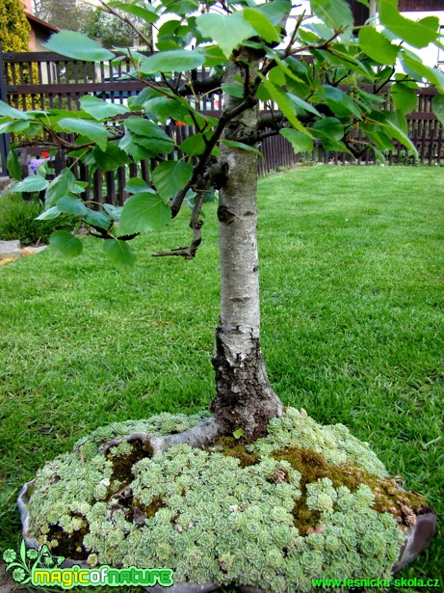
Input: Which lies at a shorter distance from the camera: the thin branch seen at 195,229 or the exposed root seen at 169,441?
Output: The thin branch is closest.
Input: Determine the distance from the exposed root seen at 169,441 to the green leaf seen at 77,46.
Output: Approximately 49.8 centimetres.
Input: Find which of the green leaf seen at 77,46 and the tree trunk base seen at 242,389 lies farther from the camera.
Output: Looks like the tree trunk base.
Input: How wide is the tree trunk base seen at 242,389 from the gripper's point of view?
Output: Best guess: 7.6 centimetres.
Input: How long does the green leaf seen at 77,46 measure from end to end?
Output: About 5.8 centimetres, I think.
